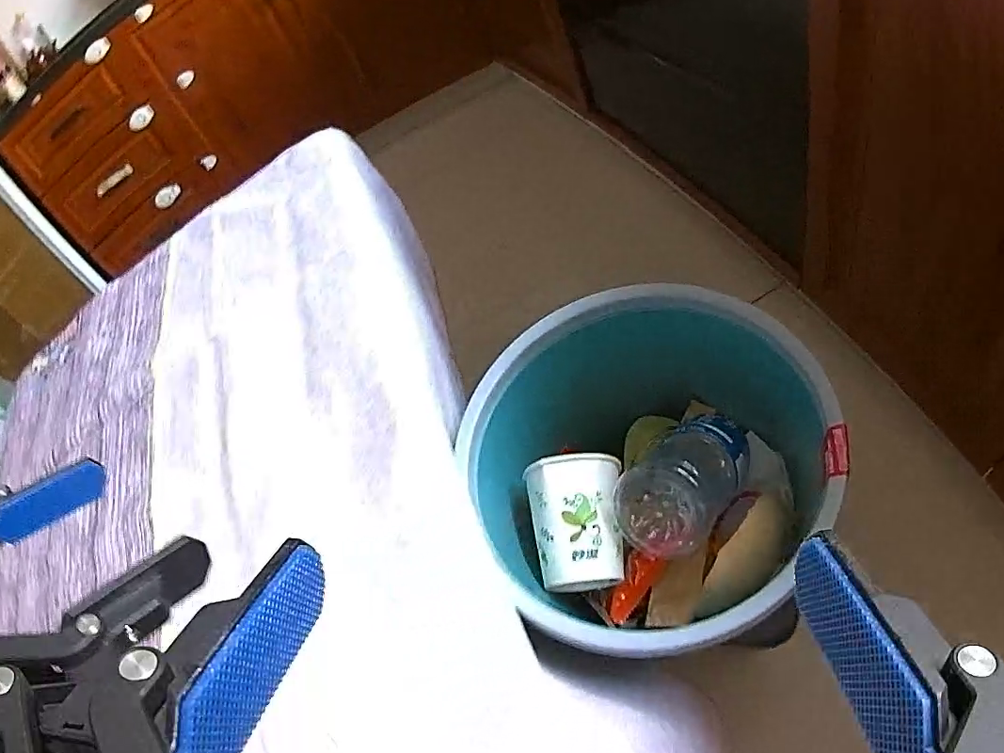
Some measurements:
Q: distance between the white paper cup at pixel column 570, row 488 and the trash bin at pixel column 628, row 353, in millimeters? 116 mm
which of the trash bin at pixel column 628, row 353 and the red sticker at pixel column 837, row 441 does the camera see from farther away the trash bin
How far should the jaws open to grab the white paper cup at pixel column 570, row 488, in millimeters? 52 mm
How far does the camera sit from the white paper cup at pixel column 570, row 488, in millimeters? 366 mm
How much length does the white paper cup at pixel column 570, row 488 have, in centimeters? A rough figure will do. 9 cm
